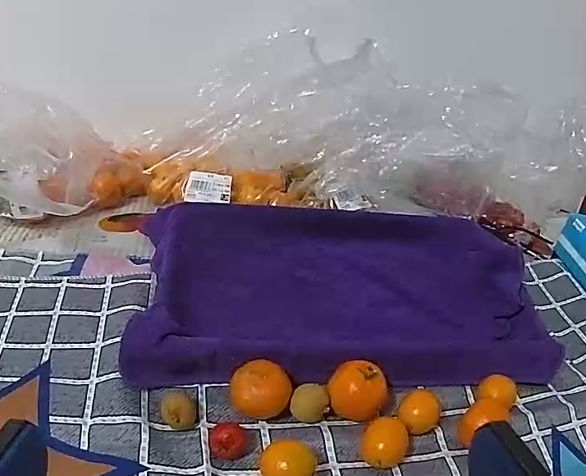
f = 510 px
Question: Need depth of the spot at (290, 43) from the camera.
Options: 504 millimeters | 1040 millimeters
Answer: 504 millimeters

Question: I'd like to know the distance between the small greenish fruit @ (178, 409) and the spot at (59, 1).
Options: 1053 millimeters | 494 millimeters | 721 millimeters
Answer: 494 millimeters

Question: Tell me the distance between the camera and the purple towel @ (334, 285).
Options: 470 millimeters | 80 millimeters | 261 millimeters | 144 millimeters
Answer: 470 millimeters

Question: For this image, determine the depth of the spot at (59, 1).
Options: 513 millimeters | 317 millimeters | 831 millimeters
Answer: 513 millimeters

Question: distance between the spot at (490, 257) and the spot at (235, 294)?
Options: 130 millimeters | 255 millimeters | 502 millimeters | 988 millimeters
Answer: 255 millimeters

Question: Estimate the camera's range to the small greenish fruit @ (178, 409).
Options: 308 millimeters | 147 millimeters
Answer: 308 millimeters

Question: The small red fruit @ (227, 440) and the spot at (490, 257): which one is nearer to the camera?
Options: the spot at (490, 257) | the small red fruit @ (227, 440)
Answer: the small red fruit @ (227, 440)

